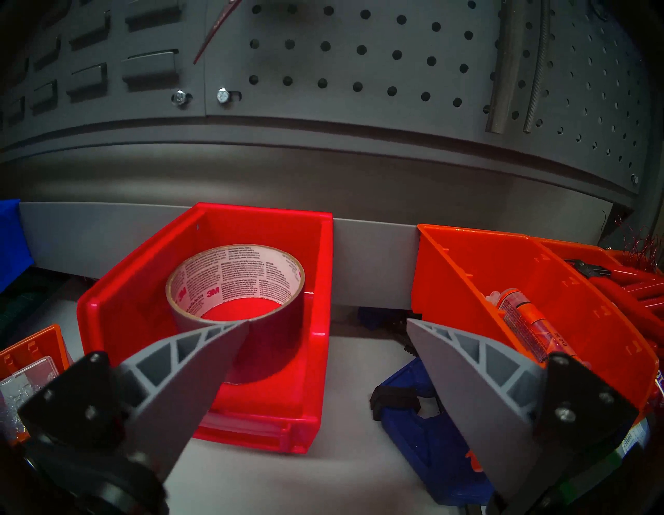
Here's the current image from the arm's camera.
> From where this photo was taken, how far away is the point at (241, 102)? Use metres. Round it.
0.18 m from the camera.
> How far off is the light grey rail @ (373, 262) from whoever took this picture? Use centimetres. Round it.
About 21 cm from the camera.
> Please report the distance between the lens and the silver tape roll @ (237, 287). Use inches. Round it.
Approximately 7 in.
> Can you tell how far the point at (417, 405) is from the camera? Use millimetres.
Somewhere near 201 mm.
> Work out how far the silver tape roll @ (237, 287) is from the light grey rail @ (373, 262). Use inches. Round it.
They're about 4 in apart.
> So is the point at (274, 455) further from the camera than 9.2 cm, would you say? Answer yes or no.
yes
